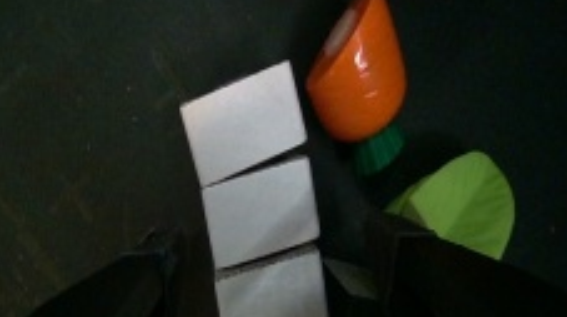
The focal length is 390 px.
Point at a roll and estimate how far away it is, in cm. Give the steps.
Location: (256, 180)
Edges: (209, 229), (312, 198)
Apparent span = √((312 − 209)² + (229 − 198)²) = 108 px
True span ≈ 3.6 cm
Distance from the camera = focal length × true span / apparent span = 390 × 3.6 / 108 = 13.0 cm
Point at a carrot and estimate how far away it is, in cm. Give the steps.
Location: (358, 63)
Edges: (307, 77), (401, 50)
Apparent span = √((401 − 307)² + (77 − 50)²) = 98 px
True span ≈ 3.6 cm
Distance from the camera = focal length × true span / apparent span = 390 × 3.6 / 98 = 14.3 cm
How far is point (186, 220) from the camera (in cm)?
17.1
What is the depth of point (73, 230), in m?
0.166
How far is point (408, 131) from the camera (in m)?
0.179
